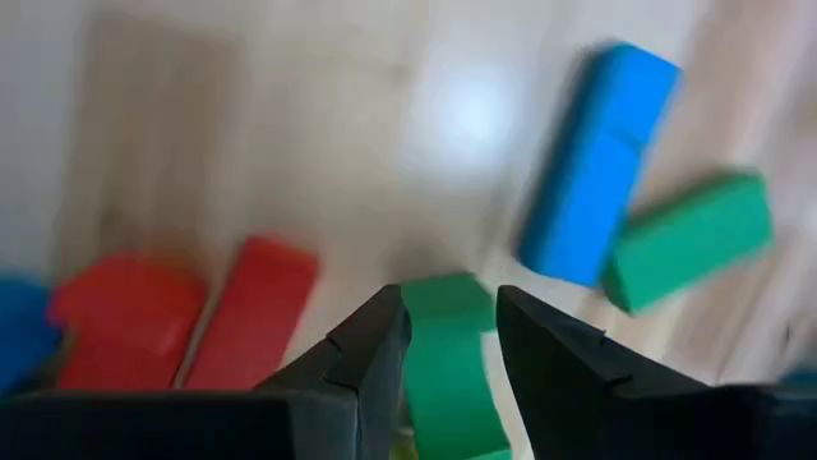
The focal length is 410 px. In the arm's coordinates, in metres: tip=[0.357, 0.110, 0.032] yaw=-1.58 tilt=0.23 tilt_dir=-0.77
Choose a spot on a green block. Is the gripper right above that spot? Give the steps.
Green block: pixel (446, 344)
Going straight down, the gripper lands at: (431, 269)
Gap right in the image ≈ -0.001 m
Gap up in the image ≈ -0.013 m
Image right, in the arm's axes = (cos(yaw), sin(yaw)) = (cos(-1.58), sin(-1.58)) = (-0.009, -1.000)
Image up, in the arm's axes = (-sin(yaw), cos(yaw)) = (1.000, -0.009)
Move = gap right × image right + gap up × image up = -0.001 × (-0.009, -1.000) + (-0.013) × (1.000, -0.009) = (-0.013, 0.001) m
Goal = tip + move = (0.357, 0.110) + (-0.013, 0.001) = (0.344, 0.111) m
Length of the move = √((-0.013)² + 0.001²) = 0.013 m
Lined up (within 0.02 m)? 0.013 < 0.02, so yes
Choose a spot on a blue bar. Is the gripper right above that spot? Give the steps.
Blue bar: pixel (598, 161)
Going straight down, the gripper lands at: (431, 269)
Gap right in the image ≈ 0.051 m
Gap up in the image ≈ 0.037 m
Image right, in the arm's axes = (cos(yaw), sin(yaw)) = (cos(-1.58), sin(-1.58)) = (-0.009, -1.000)
Image up, in the arm's axes = (-sin(yaw), cos(yaw)) = (1.000, -0.009)
Move = gap right × image right + gap up × image up = 0.051 × (-0.009, -1.000) + 0.037 × (1.000, -0.009) = (0.037, -0.051) m
Goal = tip + move = (0.357, 0.110) + (0.037, -0.051) = (0.394, 0.059) m
Length of the move = √(0.037² + (-0.051)²) = 0.063 m
Lined up (within 0.02 m)? 0.063 ≥ 0.02, so no
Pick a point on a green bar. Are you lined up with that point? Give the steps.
Green bar: pixel (689, 240)
Going straight down, the gripper lands at: (431, 269)
Gap right in the image ≈ 0.089 m
Gap up in the image ≈ 0.011 m
Image right, in the arm's axes = (cos(yaw), sin(yaw)) = (cos(-1.58), sin(-1.58)) = (-0.009, -1.000)
Image up, in the arm's axes = (-sin(yaw), cos(yaw)) = (1.000, -0.009)
Move = gap right × image right + gap up × image up = 0.089 × (-0.009, -1.000) + 0.011 × (1.000, -0.009) = (0.010, -0.089) m
Goal = tip + move = (0.357, 0.110) + (0.010, -0.089) = (0.367, 0.021) m
Length of the move = √(0.010² + (-0.089)²) = 0.090 m
Lined up (within 0.02 m)? 0.090 ≥ 0.02, so no
